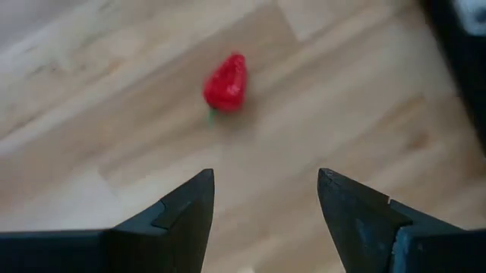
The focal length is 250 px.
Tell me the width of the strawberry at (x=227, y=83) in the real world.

2.8 centimetres.

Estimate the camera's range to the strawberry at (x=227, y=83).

15.8 centimetres.

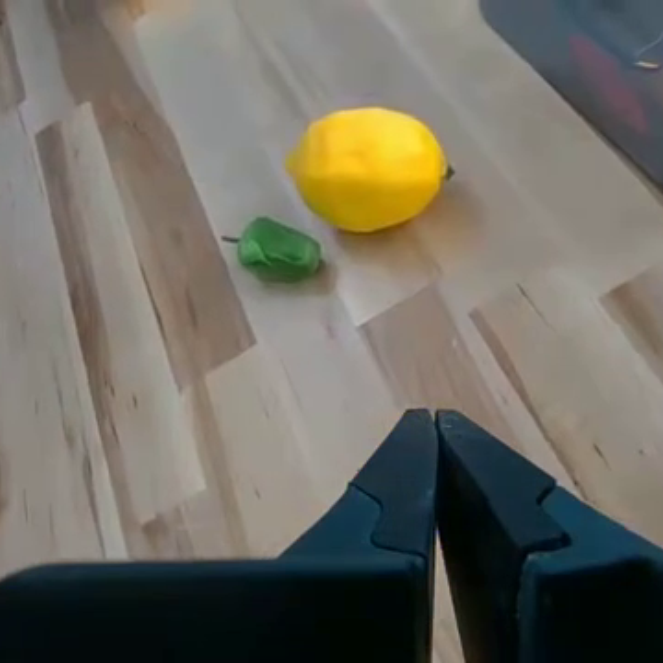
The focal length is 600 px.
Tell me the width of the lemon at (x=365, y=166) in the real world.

6.0 centimetres.

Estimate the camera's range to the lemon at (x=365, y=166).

23.8 centimetres.

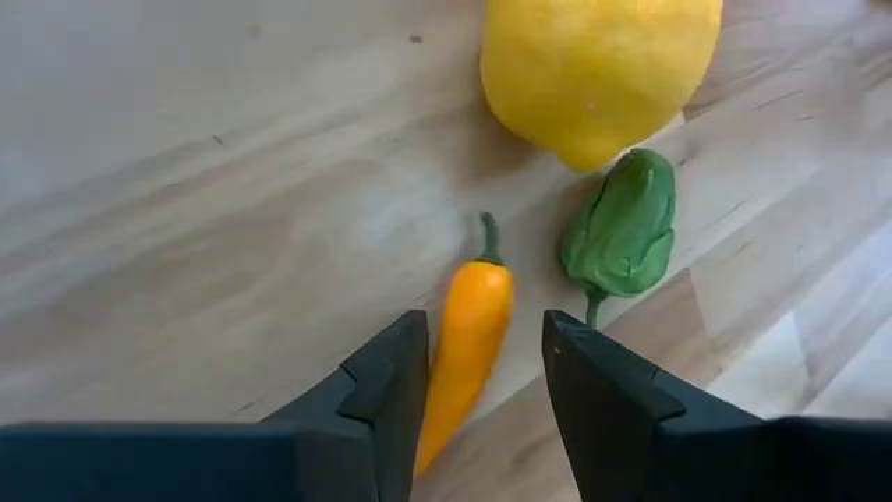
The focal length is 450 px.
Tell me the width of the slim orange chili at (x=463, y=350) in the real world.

1.5 centimetres.

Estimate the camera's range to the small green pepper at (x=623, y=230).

11.5 centimetres.

